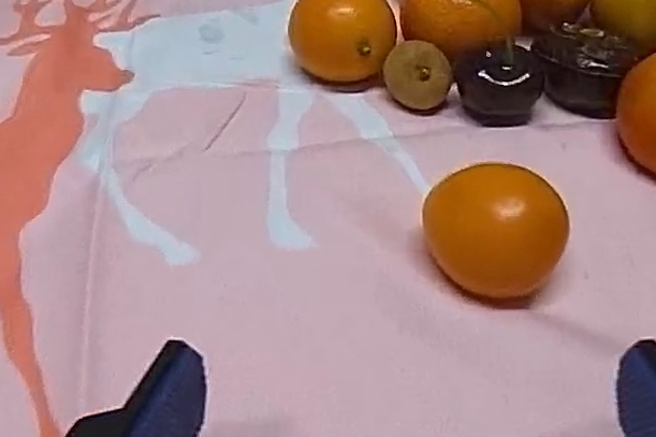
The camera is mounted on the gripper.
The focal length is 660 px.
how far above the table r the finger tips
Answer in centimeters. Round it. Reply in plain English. The fingertips are 3 cm off the table.
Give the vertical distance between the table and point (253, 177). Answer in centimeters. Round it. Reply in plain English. Measured up from the table, point (253, 177) is at 0 cm.
